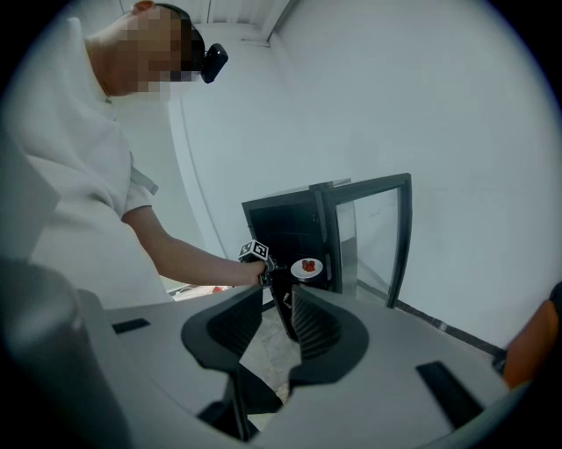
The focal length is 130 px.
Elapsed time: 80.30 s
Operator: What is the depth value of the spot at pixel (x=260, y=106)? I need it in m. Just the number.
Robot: 0.802
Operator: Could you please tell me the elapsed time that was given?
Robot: The elapsed time given is 80.30 s.
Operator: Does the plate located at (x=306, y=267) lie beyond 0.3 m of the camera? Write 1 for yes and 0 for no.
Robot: 1
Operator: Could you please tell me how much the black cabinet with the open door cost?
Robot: Sorry, the photo can't show that.
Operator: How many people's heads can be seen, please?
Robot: Just one.
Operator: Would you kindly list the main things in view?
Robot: A person, a black open-doored appliance, a plate with something red, gripper jaws and a white wall.
